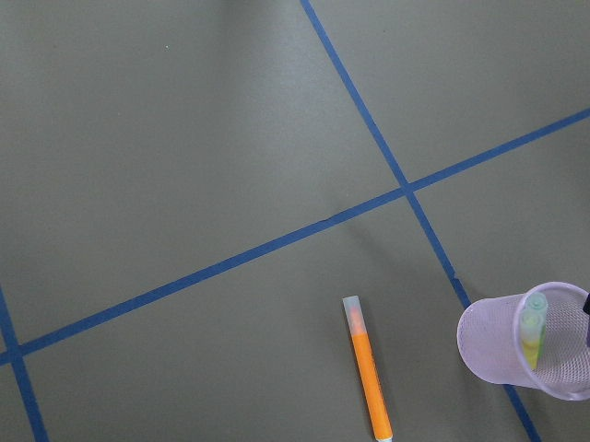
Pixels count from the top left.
How far does the spot at (90, 277) lie from the point of view of this shot?
1. 39.2 cm
2. 70.4 cm
1. 39.2 cm
Let me know the depth of the spot at (113, 107).
1. 86.4 cm
2. 43.7 cm
2. 43.7 cm
Can you tell me whether the spot at (518, 54) or the spot at (204, 295) is closer to the camera?
1. the spot at (518, 54)
2. the spot at (204, 295)
2. the spot at (204, 295)
Is the spot at (306, 185) further away from the camera than the spot at (514, 47)?
1. No
2. Yes
1. No
From where this photo was taken, how far away is the spot at (418, 375)?
1. 20.2 cm
2. 40.9 cm
2. 40.9 cm
How far apart, point to point, are the spot at (204, 295) and the spot at (306, 185)?
1. 54.2 cm
2. 35.3 cm
3. 15.0 cm
4. 23.0 cm
3. 15.0 cm
